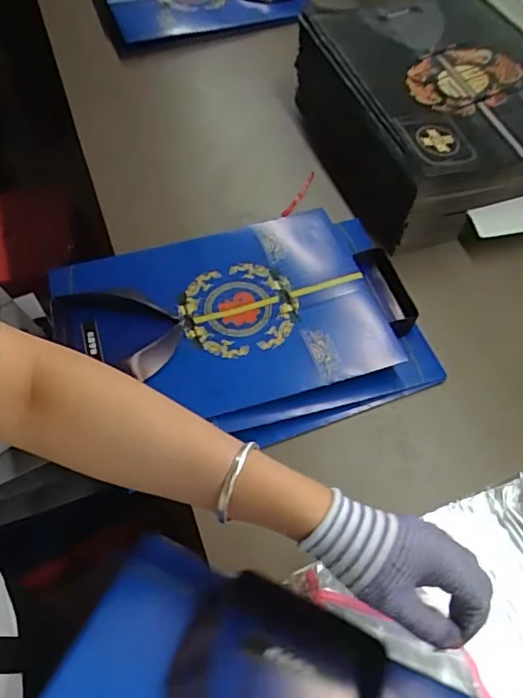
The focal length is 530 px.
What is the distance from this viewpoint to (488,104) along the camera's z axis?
2.507 ft

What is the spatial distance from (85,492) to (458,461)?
0.49 metres

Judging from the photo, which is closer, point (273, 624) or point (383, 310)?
point (273, 624)

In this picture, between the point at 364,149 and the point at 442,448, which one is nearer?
the point at 442,448

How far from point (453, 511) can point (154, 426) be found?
0.36 m

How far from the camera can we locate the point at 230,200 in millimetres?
1368

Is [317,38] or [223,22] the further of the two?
[223,22]

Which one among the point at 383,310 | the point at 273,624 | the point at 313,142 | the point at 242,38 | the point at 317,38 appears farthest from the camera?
the point at 242,38

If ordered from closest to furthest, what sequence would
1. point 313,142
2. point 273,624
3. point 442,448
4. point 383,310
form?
1. point 273,624
2. point 442,448
3. point 383,310
4. point 313,142

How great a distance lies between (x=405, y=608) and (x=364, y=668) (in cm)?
7.3

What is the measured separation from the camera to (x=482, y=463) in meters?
0.60

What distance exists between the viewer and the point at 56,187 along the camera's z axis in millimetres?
1205

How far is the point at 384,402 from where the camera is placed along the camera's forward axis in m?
0.63

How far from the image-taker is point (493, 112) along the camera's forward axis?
2.492 ft

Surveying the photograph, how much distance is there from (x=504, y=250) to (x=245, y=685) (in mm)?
646

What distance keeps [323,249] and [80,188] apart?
621 millimetres

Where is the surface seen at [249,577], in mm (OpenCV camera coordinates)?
(-9, 176, 389)

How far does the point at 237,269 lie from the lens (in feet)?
2.37

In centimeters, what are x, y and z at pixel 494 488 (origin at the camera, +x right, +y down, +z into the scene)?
(25.4, 15.2, 56.2)

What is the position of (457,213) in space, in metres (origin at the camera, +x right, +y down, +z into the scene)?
(0.262, -0.177, 0.737)

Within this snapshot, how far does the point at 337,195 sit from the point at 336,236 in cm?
12.4

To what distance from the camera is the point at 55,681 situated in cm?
32.1

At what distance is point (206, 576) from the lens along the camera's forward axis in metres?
0.39
